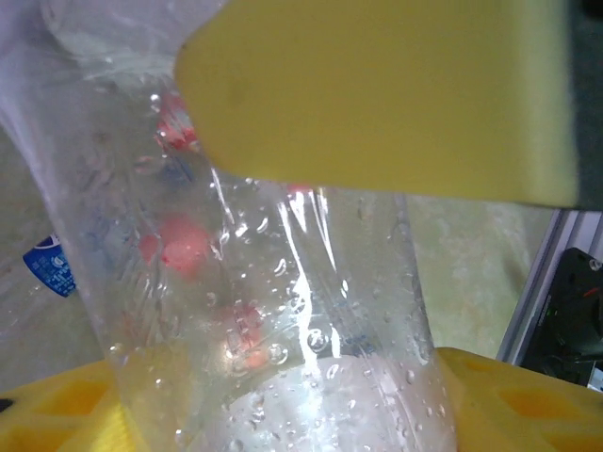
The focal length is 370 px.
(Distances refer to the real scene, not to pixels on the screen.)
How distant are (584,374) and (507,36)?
530 mm

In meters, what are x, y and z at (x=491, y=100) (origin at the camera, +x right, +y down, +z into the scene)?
(0.016, -0.011, 0.031)

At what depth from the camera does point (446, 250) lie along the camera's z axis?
46.0 cm

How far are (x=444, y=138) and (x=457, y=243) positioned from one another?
470mm

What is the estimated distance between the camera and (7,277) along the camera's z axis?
13.33 inches

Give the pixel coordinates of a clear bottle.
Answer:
(283, 311)

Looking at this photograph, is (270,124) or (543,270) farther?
(543,270)

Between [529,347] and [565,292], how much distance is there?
0.276ft

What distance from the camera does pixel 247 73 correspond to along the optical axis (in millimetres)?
40

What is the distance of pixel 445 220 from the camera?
473 mm

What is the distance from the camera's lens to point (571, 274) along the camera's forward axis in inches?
18.02

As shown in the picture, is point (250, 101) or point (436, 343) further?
point (436, 343)

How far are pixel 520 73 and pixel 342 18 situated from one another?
0.016 metres

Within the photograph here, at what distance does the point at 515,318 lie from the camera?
1.454 ft

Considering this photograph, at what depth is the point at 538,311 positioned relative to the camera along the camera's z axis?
0.451 meters

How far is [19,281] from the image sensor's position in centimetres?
33.7

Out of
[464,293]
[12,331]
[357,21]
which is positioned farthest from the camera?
[464,293]

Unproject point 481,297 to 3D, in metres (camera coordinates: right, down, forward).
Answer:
(0.218, 0.087, 0.445)
